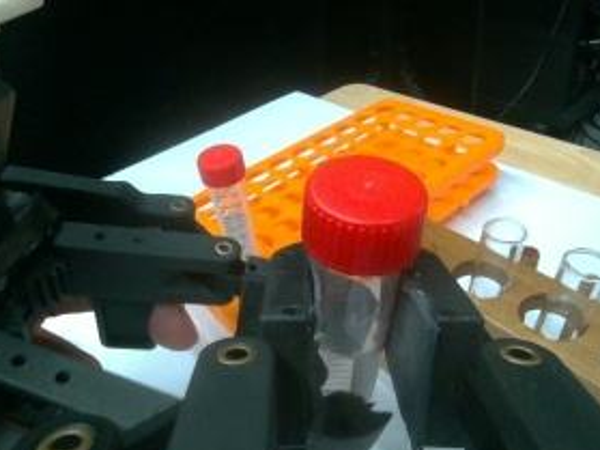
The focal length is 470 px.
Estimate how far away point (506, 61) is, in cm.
139.8
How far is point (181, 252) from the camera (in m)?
0.13
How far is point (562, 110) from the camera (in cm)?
148.2
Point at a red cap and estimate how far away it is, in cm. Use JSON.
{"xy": [366, 199], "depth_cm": 6.8}
